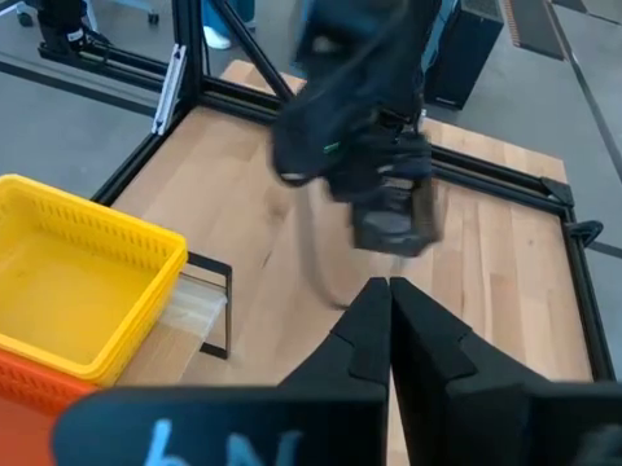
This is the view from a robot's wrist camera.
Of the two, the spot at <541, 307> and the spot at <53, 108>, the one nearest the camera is the spot at <541, 307>.
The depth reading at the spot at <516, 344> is 56.1cm.
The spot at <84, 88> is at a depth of 207.3cm.
